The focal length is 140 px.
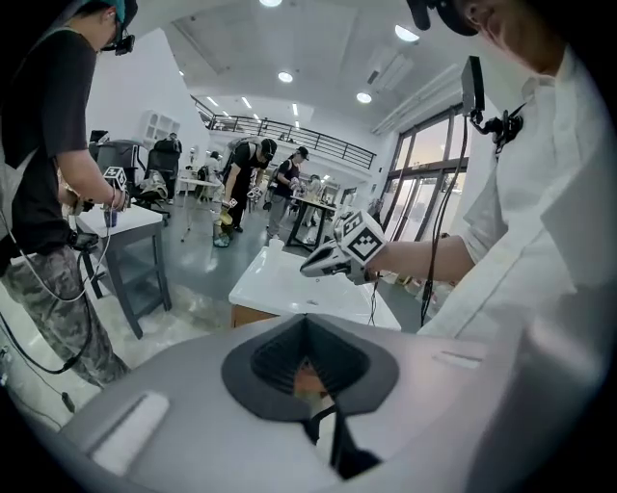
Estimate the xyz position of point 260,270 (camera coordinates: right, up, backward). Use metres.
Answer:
(-0.173, -0.092, -0.528)

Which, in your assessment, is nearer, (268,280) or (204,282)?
(268,280)

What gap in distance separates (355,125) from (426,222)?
170.46 inches

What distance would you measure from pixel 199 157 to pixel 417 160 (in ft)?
21.803

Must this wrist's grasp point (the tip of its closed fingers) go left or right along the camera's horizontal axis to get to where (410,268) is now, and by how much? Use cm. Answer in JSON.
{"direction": "right", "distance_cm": 19.8}

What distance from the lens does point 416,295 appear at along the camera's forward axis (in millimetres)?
1793

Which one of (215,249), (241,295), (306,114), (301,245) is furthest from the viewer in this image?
(306,114)

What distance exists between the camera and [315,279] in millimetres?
591

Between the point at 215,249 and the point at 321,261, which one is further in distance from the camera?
the point at 215,249

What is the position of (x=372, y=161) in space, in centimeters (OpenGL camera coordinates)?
(253.2, 327.1, -490.6)

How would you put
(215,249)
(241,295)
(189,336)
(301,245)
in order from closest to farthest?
(241,295) < (189,336) < (215,249) < (301,245)

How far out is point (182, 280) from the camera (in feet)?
2.927

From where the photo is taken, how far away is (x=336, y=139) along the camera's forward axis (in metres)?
4.510

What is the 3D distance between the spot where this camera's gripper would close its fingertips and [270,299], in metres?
0.335

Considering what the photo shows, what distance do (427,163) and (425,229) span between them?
167.7cm

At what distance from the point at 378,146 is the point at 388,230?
3342 mm

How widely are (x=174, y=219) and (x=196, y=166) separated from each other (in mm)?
3234

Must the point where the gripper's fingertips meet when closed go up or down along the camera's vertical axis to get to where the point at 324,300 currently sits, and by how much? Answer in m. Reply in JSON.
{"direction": "down", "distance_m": 0.136}

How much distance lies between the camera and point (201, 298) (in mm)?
864

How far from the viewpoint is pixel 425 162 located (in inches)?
107.91

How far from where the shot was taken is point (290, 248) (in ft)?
7.111

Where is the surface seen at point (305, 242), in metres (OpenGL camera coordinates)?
(-0.034, 0.060, -2.524)

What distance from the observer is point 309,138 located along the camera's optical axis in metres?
4.568

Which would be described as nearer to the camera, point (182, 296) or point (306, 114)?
point (182, 296)

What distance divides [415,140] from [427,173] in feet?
4.659

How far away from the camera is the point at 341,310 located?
1.488ft

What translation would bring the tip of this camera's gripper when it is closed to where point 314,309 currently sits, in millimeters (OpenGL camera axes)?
(16, -143, -314)
